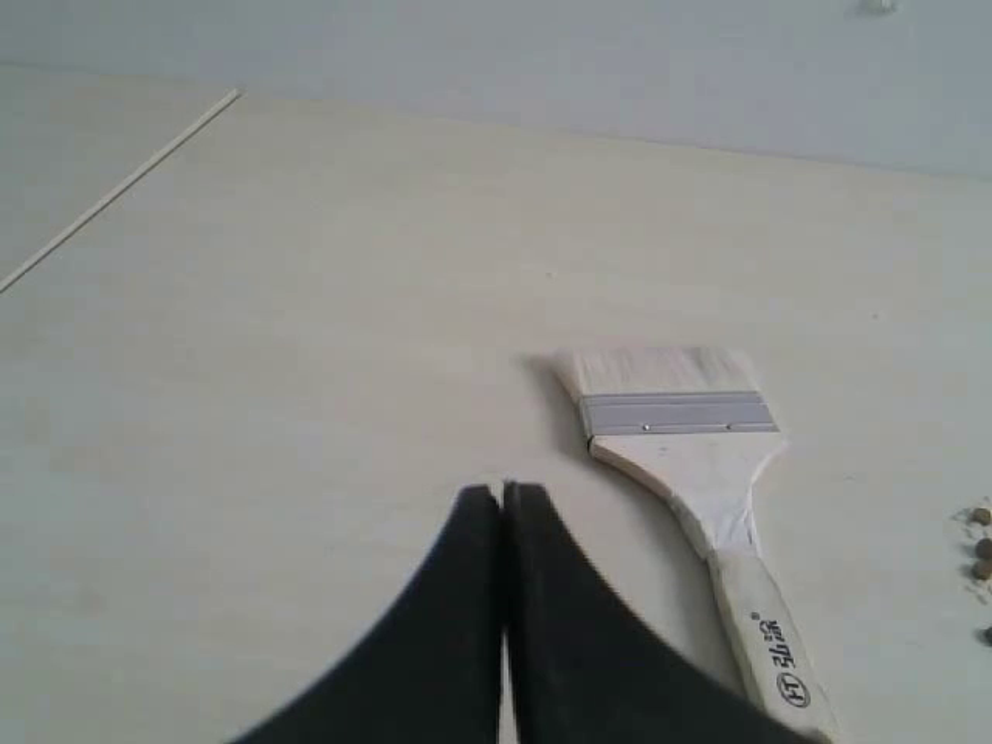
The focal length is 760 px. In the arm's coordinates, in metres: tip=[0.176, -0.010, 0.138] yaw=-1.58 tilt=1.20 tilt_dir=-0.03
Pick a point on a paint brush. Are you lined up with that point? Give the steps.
Paint brush: pixel (681, 444)
Spot straight below the gripper: below the image
Offset right in the image: about 0.104 m
Offset up in the image: about 0.177 m
Image right, in the arm's axes = (cos(yaw), sin(yaw)) = (cos(-1.58), sin(-1.58)) = (-0.009, -1.000)
Image up, in the arm's axes = (-sin(yaw), cos(yaw)) = (1.000, -0.009)
Move = offset right * image right + offset up * image up = 0.104 * (-0.009, -1.000) + 0.177 * (1.000, -0.009) = (0.176, -0.106) m
New position = tip + move = (0.176, -0.010) + (0.176, -0.106) = (0.352, -0.116) m
Distance to move = sqrt(0.176^2 + (-0.106)^2) = 0.205 m
Lined up (within 0.02 m)? 0.205 >= 0.02, so no
